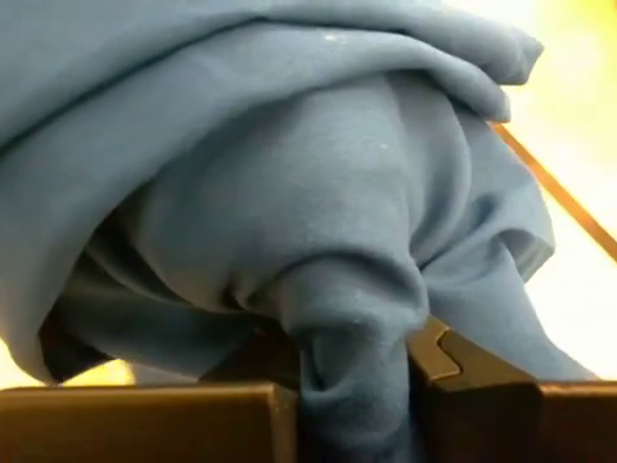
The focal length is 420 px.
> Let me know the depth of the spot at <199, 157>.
about 0.082 m
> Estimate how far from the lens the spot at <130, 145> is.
about 0.080 m
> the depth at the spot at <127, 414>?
about 0.034 m
